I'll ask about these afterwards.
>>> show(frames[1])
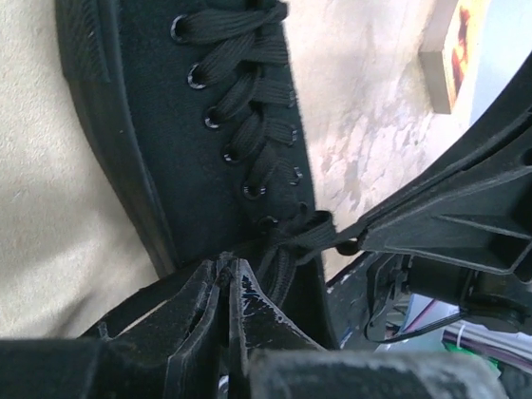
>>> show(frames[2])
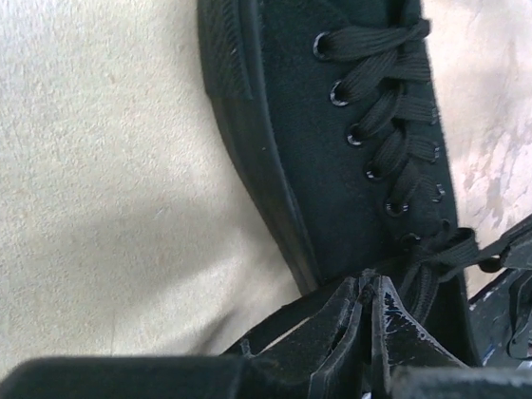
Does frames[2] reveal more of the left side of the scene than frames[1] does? Yes.
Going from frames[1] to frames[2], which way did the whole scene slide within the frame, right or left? Right.
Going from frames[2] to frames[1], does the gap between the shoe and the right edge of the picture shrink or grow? Grow.
